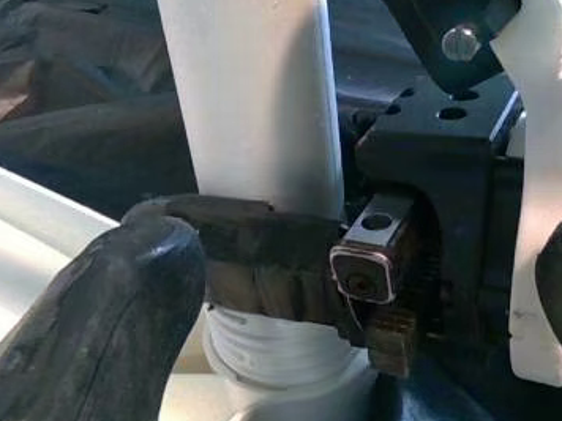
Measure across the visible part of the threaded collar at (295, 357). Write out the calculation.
Real span ≈ 4.2 cm
Endpoints: (202, 340), (349, 367)
Span in pixels = √((349 - 202)² + (367 - 340)²) = 149 px
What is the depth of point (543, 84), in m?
0.102
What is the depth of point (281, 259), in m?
0.138
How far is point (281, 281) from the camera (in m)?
0.139
